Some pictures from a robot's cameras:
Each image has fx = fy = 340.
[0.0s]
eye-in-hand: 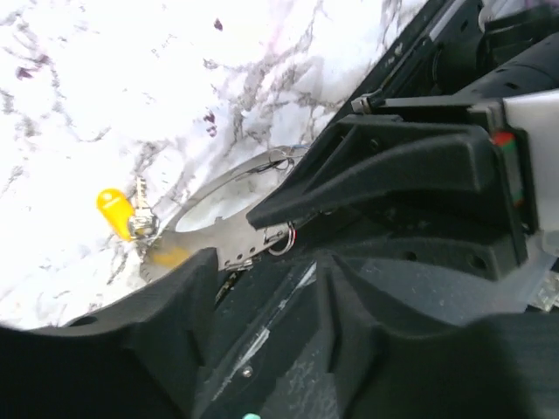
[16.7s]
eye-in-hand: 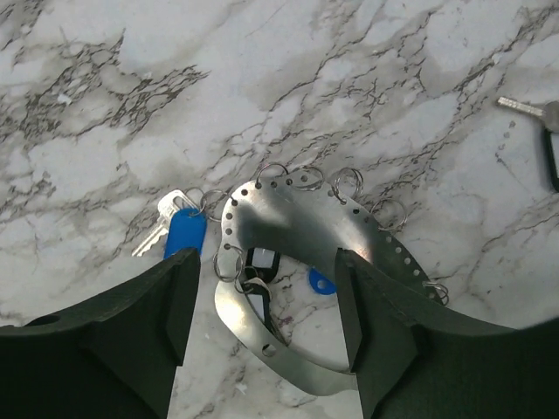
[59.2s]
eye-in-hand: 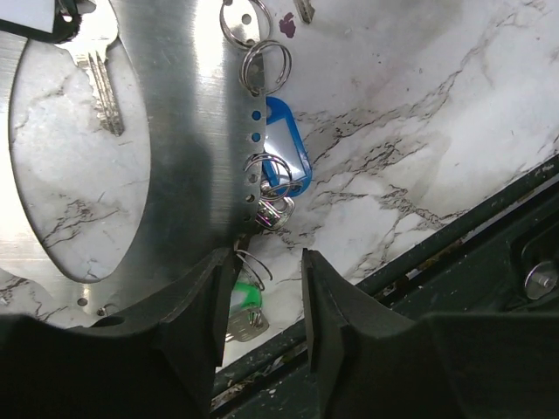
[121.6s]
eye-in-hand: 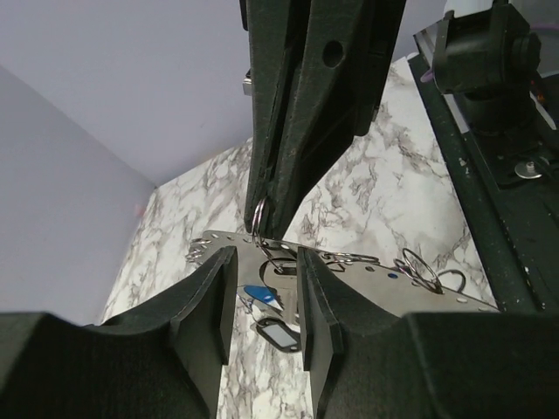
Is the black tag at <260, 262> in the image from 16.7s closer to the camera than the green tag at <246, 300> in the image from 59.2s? nope
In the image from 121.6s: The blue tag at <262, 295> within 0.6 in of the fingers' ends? nope
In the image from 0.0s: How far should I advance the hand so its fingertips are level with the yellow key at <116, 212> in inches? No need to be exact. about 4 in
